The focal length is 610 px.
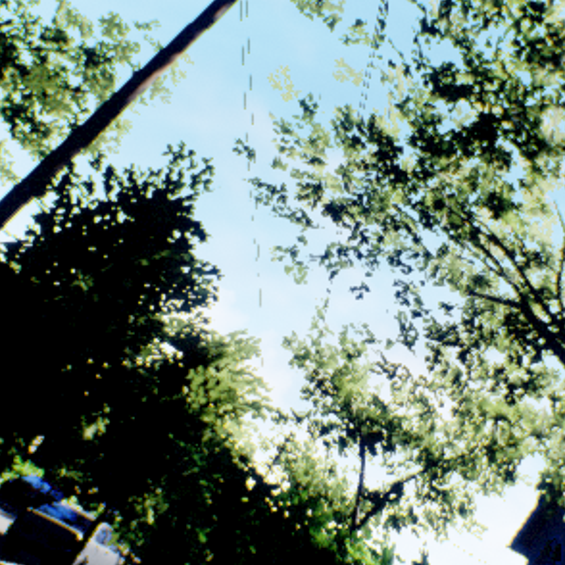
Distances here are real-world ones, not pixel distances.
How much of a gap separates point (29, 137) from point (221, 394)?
1452cm

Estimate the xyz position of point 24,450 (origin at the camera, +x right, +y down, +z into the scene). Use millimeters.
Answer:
(-3258, 2184, 8541)

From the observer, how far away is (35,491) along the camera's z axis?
32.9 meters

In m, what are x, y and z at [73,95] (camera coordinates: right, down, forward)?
(-8.32, -7.75, 26.94)

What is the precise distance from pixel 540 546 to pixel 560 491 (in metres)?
9.66

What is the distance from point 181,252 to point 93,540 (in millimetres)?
11088

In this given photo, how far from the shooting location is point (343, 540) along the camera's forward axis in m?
7.10

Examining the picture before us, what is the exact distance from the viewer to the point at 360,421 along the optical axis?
41.4m

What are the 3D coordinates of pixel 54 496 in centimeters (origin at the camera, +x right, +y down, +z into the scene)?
(-1168, 1136, 3461)

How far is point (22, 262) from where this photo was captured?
29.4 feet

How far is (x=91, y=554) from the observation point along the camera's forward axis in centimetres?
1691

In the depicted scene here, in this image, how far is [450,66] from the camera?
901 centimetres

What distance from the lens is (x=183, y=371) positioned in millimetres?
15853

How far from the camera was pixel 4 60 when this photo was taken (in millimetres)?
24117

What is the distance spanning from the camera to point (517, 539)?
20.4 meters
